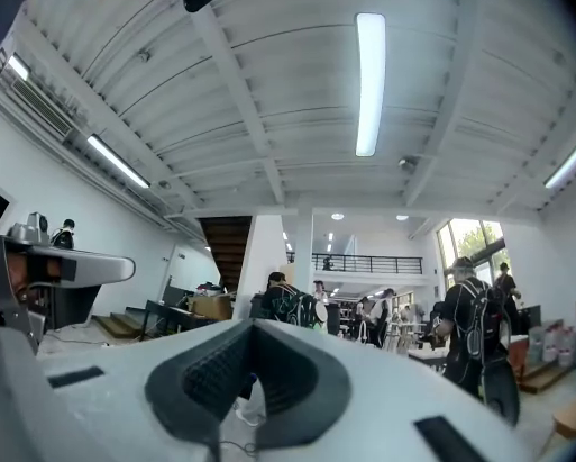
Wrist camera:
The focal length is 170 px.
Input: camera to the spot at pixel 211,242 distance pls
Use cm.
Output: approx. 363.8 centimetres
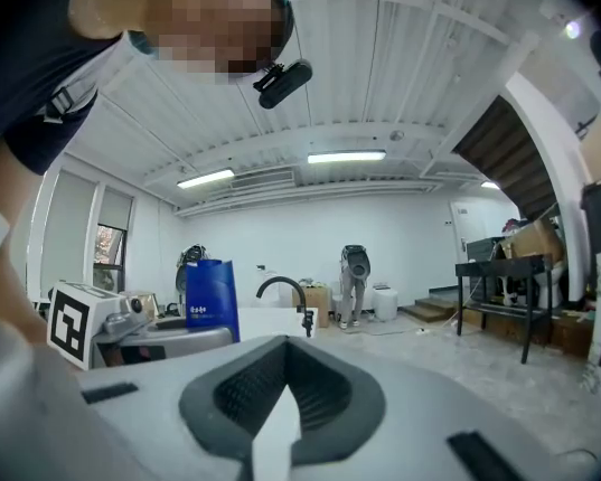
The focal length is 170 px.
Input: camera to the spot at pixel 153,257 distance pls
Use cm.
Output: approx. 279.4 centimetres
